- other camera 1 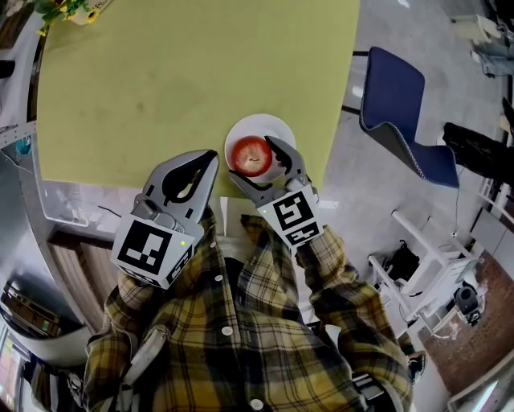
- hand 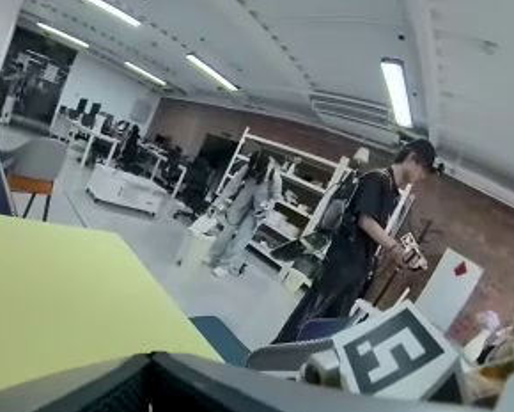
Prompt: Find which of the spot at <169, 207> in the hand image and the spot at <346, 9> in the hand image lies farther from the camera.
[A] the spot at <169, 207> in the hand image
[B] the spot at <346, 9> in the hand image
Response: [A]

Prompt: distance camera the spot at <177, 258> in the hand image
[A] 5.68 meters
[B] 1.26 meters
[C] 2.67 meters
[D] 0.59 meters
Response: [C]

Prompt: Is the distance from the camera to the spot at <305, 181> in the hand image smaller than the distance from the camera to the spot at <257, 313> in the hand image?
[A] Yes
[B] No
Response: [B]

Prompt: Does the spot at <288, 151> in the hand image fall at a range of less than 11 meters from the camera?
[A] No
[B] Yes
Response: [B]

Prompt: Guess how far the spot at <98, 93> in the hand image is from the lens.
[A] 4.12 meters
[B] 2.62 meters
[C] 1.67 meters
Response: [A]

